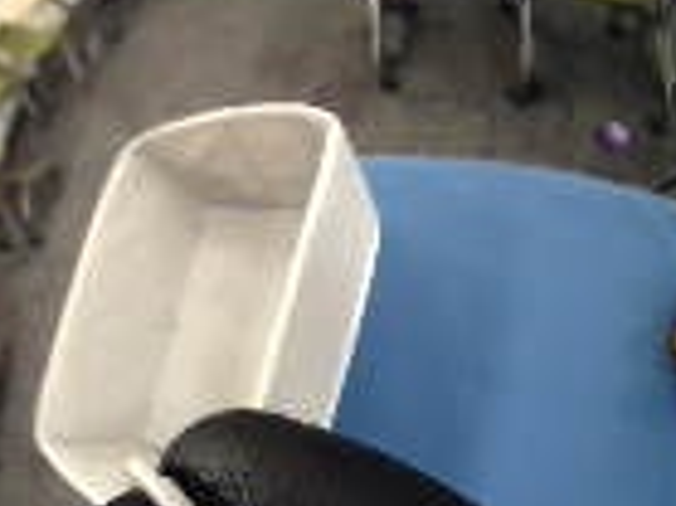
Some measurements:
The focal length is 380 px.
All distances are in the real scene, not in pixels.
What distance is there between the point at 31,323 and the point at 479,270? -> 212.9 centimeters
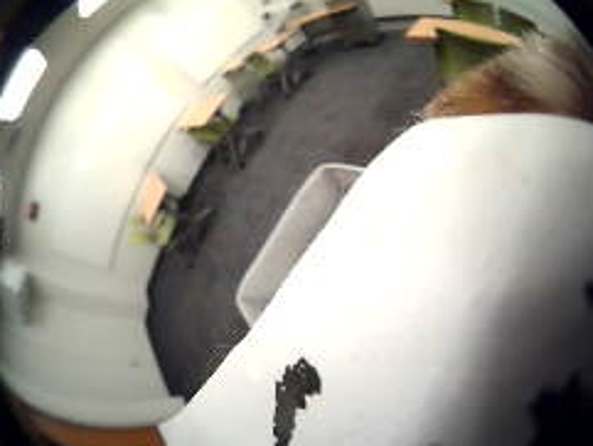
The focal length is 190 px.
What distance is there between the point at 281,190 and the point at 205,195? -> 128.7 centimeters
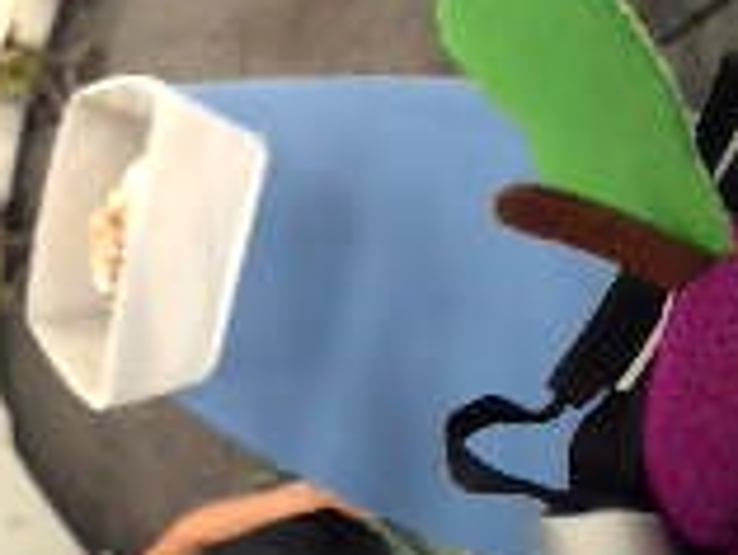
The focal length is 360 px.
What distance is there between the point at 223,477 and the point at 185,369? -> 135.0 centimeters
